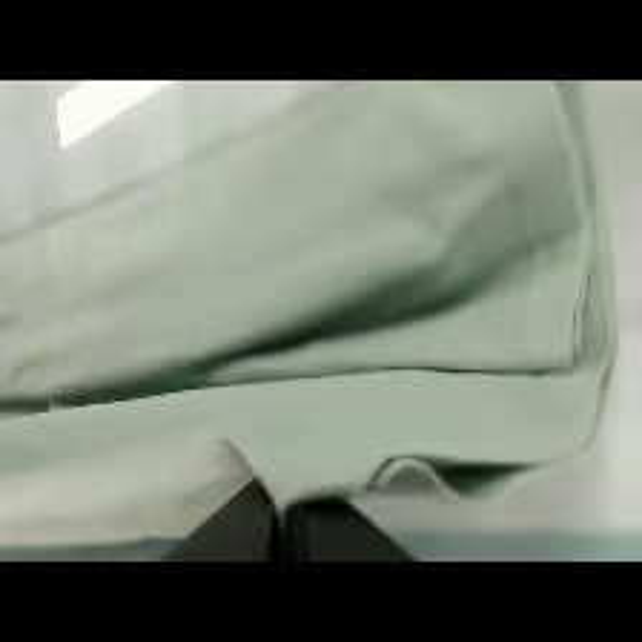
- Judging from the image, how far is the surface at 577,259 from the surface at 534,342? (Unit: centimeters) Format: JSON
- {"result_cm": 3.6}
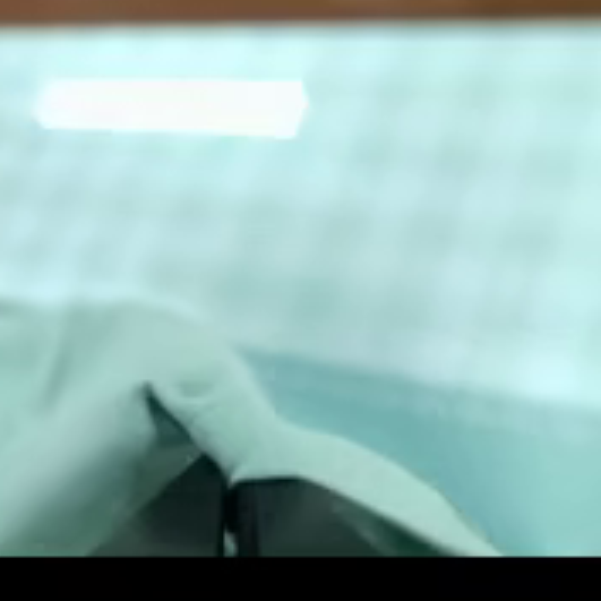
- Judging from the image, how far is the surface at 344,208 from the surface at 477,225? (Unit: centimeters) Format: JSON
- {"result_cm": 11.4}
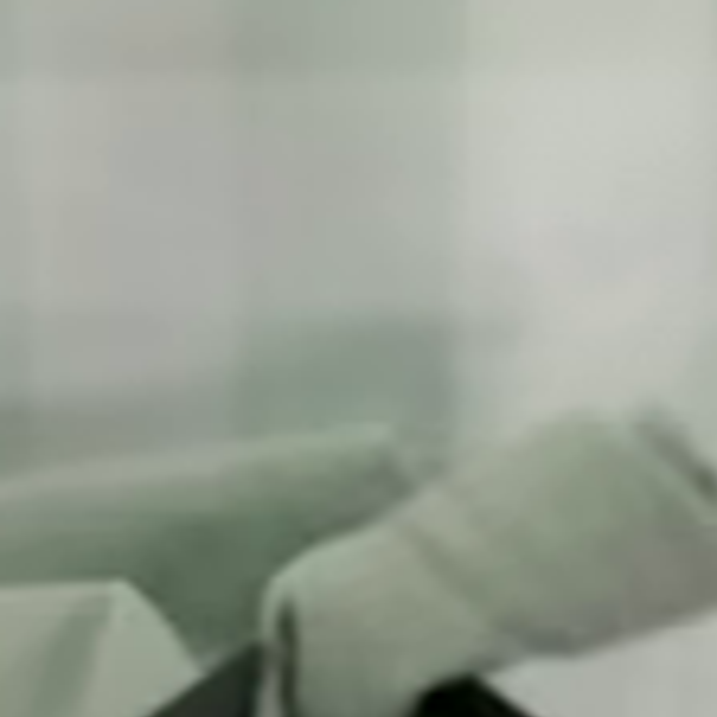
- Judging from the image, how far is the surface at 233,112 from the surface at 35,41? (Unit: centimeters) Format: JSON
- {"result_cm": 3.8}
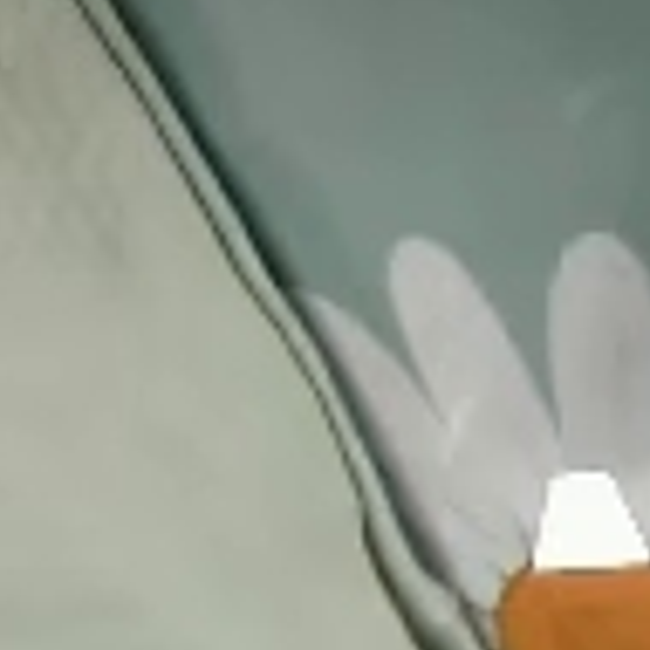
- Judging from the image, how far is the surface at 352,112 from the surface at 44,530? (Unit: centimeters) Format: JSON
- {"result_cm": 10.4}
